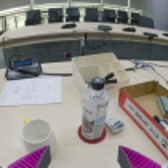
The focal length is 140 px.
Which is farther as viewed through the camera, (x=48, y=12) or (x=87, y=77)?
(x=48, y=12)

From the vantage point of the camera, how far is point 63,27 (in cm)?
188.8

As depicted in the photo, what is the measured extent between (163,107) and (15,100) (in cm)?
61.9

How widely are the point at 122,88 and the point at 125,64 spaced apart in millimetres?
410

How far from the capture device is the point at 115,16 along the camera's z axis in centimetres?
501.7

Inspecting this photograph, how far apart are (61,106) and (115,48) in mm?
1646

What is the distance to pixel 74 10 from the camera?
14.814 feet

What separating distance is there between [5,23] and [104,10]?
3.620 meters

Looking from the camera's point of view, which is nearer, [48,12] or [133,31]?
[133,31]

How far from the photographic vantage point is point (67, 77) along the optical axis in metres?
0.708

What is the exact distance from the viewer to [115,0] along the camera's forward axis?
498.5 cm

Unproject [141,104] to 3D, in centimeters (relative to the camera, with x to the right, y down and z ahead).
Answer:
(24.1, 8.4, 54.6)

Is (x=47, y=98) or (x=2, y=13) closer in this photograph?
(x=47, y=98)

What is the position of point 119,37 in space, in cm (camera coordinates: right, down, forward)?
(48.6, -65.6, 184.1)

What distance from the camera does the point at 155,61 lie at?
3.263ft

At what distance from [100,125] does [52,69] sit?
50.6 cm

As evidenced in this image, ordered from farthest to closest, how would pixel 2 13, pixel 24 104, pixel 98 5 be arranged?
pixel 98 5, pixel 2 13, pixel 24 104

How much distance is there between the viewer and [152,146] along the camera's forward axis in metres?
0.376

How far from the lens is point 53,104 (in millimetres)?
532

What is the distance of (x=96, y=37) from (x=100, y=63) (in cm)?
126.1

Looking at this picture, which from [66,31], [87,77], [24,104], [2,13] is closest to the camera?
[24,104]

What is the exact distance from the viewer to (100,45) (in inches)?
77.65

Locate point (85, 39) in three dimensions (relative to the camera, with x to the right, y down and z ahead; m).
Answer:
(0.020, -0.609, 1.831)
